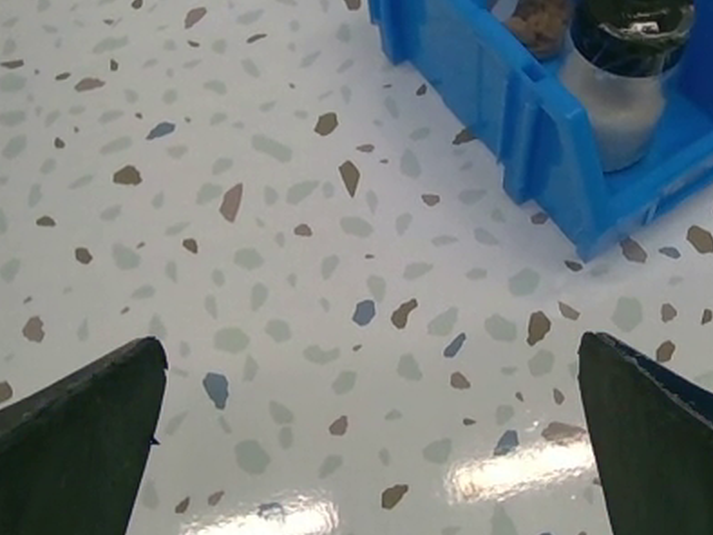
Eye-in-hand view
Say which is more distant from the camera: the black-capped jars at pixel (617, 44) or pixel (274, 376).
Answer:
pixel (274, 376)
Estimate the camera's range to pixel (9, 272). I need it in meters. Just the number.
Answer:
0.437
What's the spatial distance between the black-capped jars at pixel (617, 44) and pixel (701, 18)? I need it in meters. Just the number.
Answer:
0.102
Tell me the distance from the camera to pixel (701, 18). I need it in meters. Just the number.
Answer:
0.384
Can you tell how far pixel (194, 31) is from the camera? I need it in meters. Just the number.
Answer:
0.509
